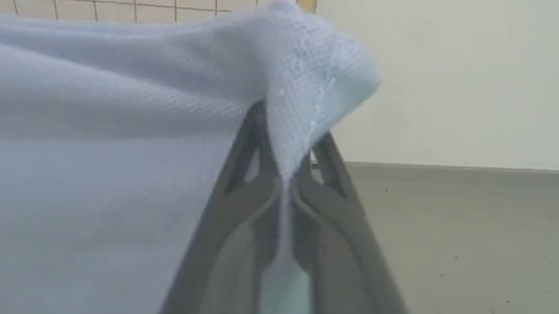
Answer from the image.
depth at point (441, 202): 97.2 centimeters
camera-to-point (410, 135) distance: 91.0 centimeters
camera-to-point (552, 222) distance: 96.5 centimeters
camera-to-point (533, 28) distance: 76.4 centimeters
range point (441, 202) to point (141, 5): 66.3 centimeters
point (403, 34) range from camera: 76.9 centimeters
